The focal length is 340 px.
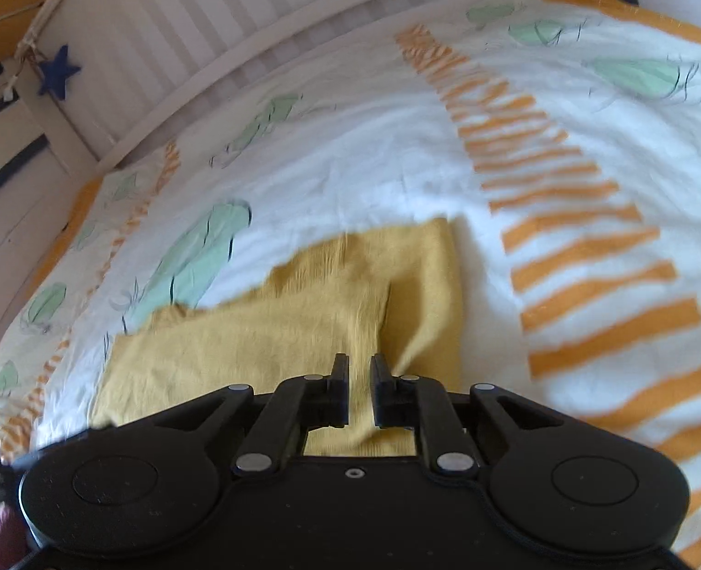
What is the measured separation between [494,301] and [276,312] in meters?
0.154

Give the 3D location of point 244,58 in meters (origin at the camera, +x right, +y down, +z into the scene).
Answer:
(-0.338, -0.710, 0.868)

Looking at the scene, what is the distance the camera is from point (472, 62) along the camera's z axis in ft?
1.440

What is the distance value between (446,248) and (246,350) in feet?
0.512

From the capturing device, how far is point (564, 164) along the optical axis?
21.1cm

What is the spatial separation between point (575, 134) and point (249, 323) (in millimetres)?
318

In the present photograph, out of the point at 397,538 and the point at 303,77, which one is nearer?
the point at 397,538

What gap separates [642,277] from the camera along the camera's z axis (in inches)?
4.95

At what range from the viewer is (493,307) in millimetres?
171

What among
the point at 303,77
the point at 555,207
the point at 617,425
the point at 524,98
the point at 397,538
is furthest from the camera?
the point at 303,77

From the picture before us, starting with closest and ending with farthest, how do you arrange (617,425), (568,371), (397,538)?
(397,538) < (617,425) < (568,371)

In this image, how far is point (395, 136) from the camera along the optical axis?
0.357m

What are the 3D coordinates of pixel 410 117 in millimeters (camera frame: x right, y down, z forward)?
(72, -202, 371)

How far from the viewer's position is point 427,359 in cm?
16.3

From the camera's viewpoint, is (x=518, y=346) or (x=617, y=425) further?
(x=518, y=346)

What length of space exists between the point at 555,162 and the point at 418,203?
0.118 metres

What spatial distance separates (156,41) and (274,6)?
17.63 inches

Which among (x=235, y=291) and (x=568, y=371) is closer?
(x=568, y=371)

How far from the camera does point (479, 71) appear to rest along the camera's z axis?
40.3 cm

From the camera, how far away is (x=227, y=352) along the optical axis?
247 millimetres

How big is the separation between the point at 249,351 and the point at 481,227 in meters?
0.182

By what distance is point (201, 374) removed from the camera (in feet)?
0.803

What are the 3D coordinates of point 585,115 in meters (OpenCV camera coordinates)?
(0.220, -0.159, 0.234)
